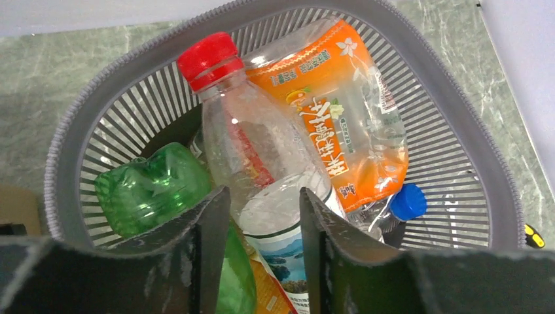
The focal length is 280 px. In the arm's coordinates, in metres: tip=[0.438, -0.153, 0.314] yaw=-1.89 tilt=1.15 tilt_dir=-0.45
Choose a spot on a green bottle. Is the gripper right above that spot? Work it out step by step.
Green bottle: at (151, 189)
Spot straight below the gripper: (264, 192)
Offset right in the image ≈ -0.058 m
Offset up in the image ≈ 0.001 m
Image right, in the arm's axes = (cos(yaw), sin(yaw)) = (cos(-1.89), sin(-1.89)) = (-0.314, -0.949)
Image up, in the arm's axes = (-sin(yaw), cos(yaw)) = (0.949, -0.314)
Move = offset right × image right + offset up × image up = -0.058 × (-0.314, -0.949) + 0.001 × (0.949, -0.314) = (0.019, 0.055) m
New position = tip + move = (0.438, -0.153) + (0.019, 0.055) = (0.457, -0.098) m
Length of the move = √(0.019² + 0.055²) = 0.058 m
Lined up (within 0.02 m)? 0.058 ≥ 0.02, so no
